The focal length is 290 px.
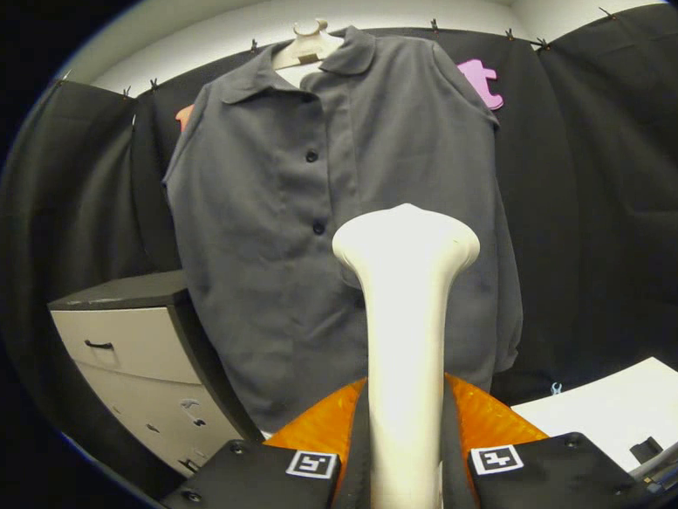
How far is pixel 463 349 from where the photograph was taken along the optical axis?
29.8 centimetres

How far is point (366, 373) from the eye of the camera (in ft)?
1.07

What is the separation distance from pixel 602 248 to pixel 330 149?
103.1cm

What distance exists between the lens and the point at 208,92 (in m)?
0.36

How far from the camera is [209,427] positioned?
418 mm

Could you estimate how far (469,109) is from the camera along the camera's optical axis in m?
0.27

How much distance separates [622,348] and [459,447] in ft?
3.90

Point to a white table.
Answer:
(624,412)

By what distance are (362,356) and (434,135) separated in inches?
12.41

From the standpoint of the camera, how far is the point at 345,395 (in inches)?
4.77

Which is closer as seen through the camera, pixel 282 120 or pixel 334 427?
pixel 334 427

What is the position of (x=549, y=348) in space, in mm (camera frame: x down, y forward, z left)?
(439, 851, -812)

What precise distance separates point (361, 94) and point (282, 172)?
15.2 cm

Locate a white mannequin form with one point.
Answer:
(308, 43)

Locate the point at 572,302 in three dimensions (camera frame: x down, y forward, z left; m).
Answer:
(0.218, 0.828, -0.898)

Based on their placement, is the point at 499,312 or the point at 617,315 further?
the point at 617,315

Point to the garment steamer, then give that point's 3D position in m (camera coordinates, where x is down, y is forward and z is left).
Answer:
[406, 347], at (0.047, 0.118, -0.028)

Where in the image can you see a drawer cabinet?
(126,347)

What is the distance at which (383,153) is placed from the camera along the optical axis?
31.1 cm

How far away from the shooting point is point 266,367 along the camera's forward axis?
1.110 ft

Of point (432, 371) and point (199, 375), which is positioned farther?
point (199, 375)

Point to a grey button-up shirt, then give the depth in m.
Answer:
(292, 223), 0.330 m
